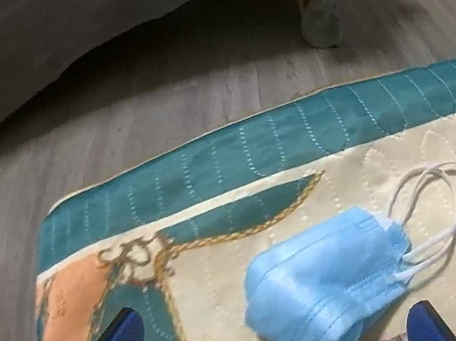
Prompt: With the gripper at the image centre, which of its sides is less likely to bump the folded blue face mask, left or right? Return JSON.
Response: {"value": "left"}

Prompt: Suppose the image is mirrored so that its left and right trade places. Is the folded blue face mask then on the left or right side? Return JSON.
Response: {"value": "left"}

